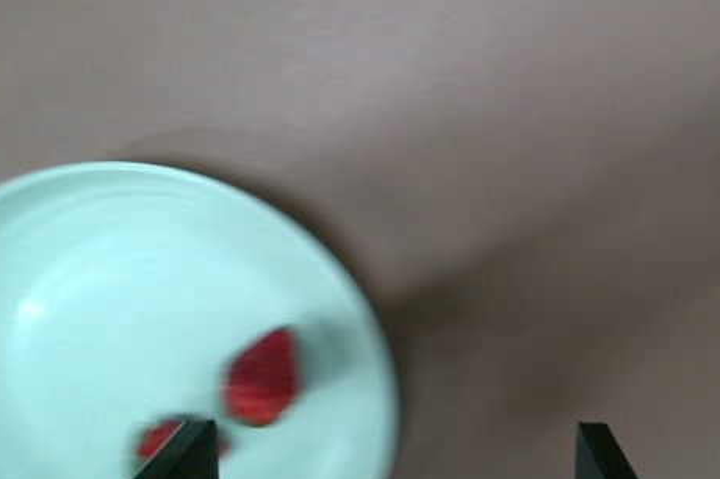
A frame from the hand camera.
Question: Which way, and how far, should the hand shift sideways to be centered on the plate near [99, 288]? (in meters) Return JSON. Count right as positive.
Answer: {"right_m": -0.127}

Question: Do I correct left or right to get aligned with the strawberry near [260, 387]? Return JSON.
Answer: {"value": "left"}

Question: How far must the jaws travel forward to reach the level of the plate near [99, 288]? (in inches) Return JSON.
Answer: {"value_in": 3.3}

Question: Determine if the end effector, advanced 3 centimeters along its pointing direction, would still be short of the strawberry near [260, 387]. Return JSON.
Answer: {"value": true}

